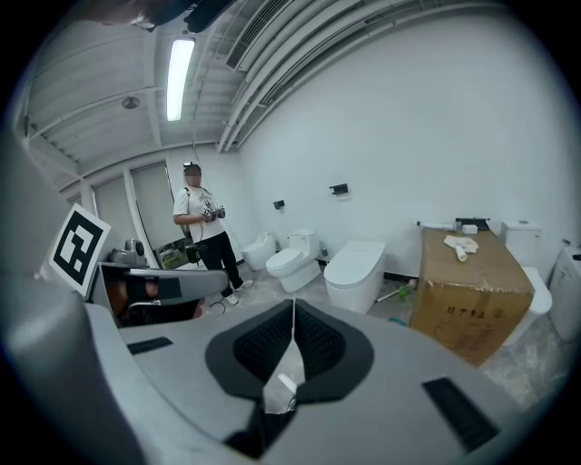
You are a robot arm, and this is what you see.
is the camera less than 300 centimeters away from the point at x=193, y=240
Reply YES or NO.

YES

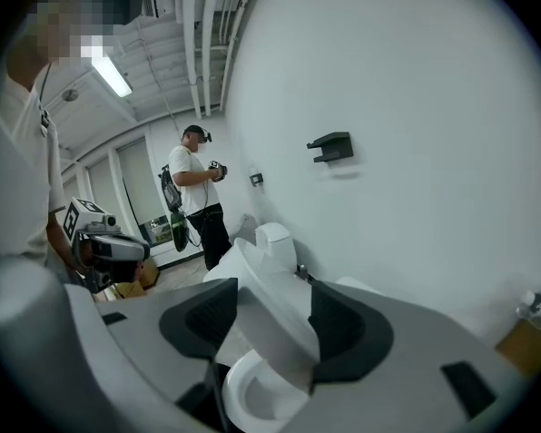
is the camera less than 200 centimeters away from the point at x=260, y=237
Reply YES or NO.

YES

